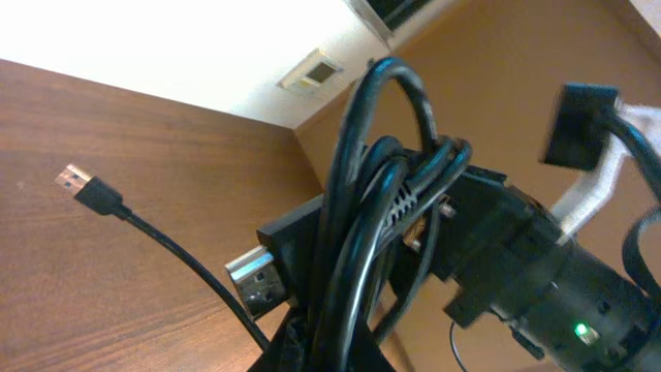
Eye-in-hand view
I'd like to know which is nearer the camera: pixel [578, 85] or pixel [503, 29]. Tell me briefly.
Pixel [578, 85], it seems.
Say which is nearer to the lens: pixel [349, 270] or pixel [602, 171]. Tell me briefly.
It's pixel [349, 270].
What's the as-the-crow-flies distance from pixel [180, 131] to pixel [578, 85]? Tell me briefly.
I'd say 0.642 m.
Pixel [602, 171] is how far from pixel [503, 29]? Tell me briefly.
Around 0.799 m, point to point.
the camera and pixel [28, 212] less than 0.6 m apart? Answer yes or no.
yes
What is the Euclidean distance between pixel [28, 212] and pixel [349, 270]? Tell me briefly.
~0.467 m
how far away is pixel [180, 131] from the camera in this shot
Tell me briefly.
Somewhere near 0.650 m.
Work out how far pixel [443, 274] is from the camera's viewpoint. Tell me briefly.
Approximately 0.161 m.
